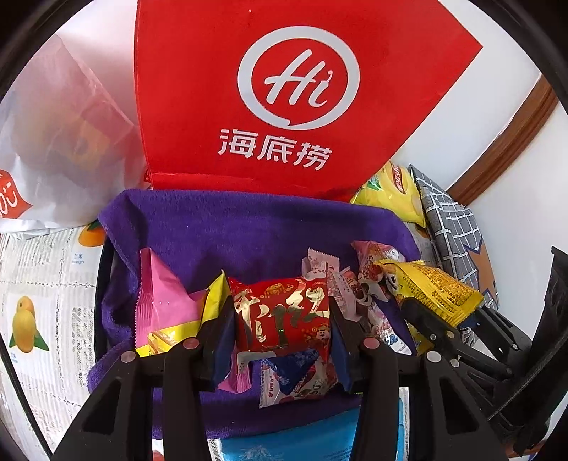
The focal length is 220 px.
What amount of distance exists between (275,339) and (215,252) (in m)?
0.13

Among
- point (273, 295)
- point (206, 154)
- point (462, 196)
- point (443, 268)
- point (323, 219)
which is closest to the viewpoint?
point (273, 295)

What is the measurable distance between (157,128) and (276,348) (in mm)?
169

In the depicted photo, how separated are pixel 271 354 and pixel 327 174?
0.17 m

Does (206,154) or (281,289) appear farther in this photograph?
(206,154)

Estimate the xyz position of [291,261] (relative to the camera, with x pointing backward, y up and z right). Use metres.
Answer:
(-0.225, -0.016, 0.012)

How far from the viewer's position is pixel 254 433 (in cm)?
11.2

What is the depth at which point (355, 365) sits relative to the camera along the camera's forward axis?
0.07 m

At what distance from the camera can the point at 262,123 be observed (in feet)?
0.47

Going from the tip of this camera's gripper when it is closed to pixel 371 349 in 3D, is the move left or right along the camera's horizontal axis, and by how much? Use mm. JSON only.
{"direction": "right", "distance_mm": 34}

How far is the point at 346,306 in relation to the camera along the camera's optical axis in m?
0.18

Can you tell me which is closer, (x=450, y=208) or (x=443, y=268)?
(x=443, y=268)

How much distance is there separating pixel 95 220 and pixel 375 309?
1.034ft

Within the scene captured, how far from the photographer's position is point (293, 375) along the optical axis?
0.476 feet

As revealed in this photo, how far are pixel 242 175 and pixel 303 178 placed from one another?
5.8cm

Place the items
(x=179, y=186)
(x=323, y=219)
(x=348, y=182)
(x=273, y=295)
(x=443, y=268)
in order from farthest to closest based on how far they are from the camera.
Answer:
(x=443, y=268)
(x=323, y=219)
(x=348, y=182)
(x=179, y=186)
(x=273, y=295)

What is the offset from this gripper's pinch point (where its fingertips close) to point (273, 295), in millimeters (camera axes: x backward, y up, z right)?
(28, 11, -3)

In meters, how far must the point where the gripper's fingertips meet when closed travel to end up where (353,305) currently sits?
0.09

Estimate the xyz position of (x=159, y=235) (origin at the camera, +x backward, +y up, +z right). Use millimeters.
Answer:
(-193, 11, -119)

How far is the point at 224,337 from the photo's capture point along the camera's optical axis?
8.1 centimetres

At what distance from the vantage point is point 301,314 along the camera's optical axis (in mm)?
98

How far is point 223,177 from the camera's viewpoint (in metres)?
0.19

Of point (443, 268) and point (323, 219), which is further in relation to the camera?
point (443, 268)

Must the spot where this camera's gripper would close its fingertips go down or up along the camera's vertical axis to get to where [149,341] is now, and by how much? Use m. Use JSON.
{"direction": "down", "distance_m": 0.024}

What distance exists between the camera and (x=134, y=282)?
16.1 centimetres

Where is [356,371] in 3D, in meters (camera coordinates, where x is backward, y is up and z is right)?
(-0.065, -0.044, 0.027)

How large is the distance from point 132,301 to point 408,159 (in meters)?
0.49
